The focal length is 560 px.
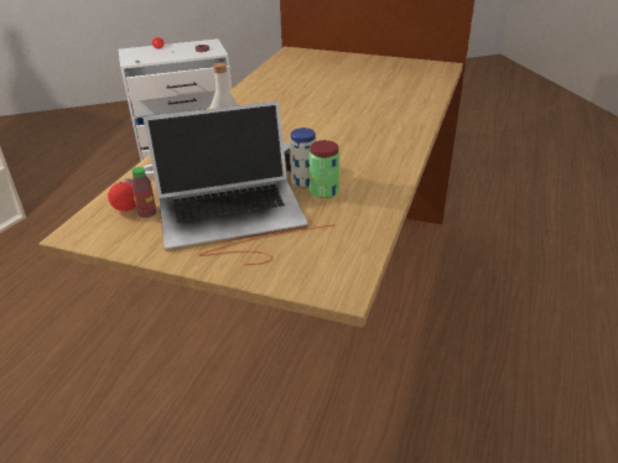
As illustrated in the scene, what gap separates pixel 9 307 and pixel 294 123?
1413mm

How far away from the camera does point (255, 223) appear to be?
1.333 m

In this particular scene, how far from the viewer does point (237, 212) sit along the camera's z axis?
1.372m

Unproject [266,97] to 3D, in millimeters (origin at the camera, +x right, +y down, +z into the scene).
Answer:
(-152, -478, 2008)

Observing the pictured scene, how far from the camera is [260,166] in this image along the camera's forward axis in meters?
1.474

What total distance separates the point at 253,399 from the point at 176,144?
931mm

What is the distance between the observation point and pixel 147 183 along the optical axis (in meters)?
1.343

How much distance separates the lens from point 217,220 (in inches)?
52.94

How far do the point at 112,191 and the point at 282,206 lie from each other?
414 mm

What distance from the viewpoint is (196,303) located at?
228.5 centimetres

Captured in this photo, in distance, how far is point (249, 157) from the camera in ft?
4.789

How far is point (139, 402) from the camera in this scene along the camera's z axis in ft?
6.195

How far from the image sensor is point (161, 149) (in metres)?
1.397

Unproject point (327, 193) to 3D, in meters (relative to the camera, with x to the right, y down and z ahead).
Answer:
(0.046, -0.096, 1.431)

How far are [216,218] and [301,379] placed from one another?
2.745 feet

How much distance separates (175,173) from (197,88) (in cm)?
143.8

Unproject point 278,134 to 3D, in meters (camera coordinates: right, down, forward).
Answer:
(-0.081, -0.251, 1.460)

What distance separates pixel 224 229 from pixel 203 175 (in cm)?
20.4
